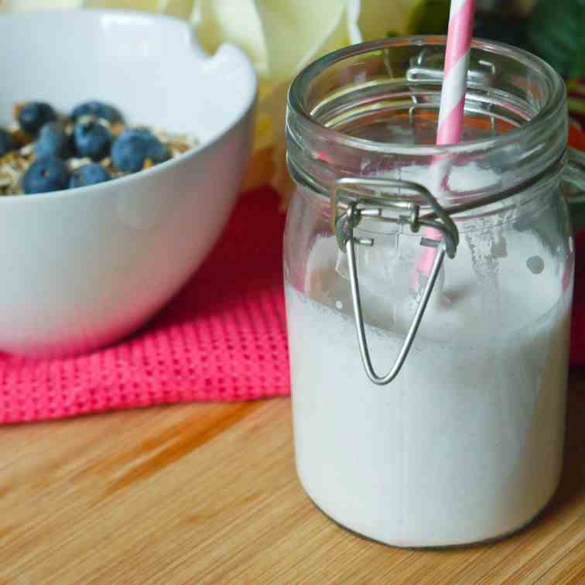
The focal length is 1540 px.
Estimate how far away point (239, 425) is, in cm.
48.6
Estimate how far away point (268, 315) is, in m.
0.52
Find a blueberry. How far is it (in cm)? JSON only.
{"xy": [138, 150], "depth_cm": 51.6}
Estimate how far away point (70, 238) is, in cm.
46.8
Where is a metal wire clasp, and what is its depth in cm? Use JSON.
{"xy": [393, 211], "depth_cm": 38.7}
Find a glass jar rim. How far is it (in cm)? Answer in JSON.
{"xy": [431, 151], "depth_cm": 36.9}
